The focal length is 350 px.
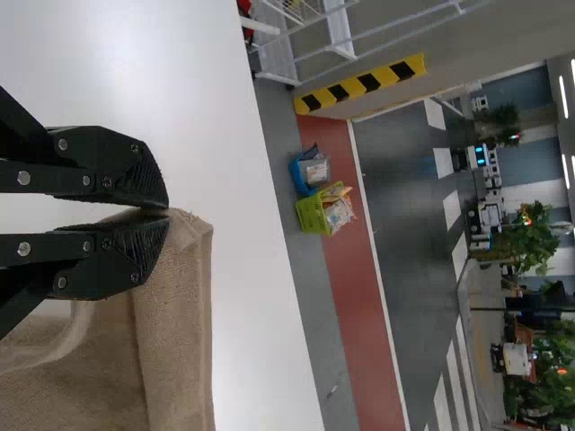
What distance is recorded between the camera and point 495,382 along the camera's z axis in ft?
25.598

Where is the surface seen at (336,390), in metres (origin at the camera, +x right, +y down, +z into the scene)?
(0.309, 1.113, 2.189)

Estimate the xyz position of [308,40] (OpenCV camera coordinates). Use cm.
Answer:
(12.9, -102.2, 209.3)

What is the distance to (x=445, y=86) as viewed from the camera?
7.712ft

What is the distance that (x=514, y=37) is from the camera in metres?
1.604

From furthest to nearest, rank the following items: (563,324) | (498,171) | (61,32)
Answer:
(498,171), (563,324), (61,32)

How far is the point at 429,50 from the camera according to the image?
1.781m

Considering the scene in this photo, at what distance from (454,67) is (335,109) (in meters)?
0.772

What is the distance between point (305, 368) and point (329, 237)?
189.6 centimetres

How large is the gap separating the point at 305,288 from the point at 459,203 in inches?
265.87

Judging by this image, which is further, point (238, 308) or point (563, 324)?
point (563, 324)

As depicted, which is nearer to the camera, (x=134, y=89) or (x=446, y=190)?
(x=134, y=89)

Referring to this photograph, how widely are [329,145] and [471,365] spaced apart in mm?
5455

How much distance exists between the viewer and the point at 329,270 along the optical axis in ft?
7.656

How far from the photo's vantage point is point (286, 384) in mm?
483

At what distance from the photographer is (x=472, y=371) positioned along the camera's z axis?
5.999m

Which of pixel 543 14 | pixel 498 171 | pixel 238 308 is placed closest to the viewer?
pixel 238 308

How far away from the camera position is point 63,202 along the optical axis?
0.286 m

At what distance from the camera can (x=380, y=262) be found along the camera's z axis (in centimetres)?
317.0

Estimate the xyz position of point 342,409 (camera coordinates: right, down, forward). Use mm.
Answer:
(355, 1256, 2230)

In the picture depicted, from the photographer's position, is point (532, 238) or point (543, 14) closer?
point (543, 14)

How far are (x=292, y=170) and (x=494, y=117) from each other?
12.975 metres

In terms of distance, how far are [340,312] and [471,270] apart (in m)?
5.910
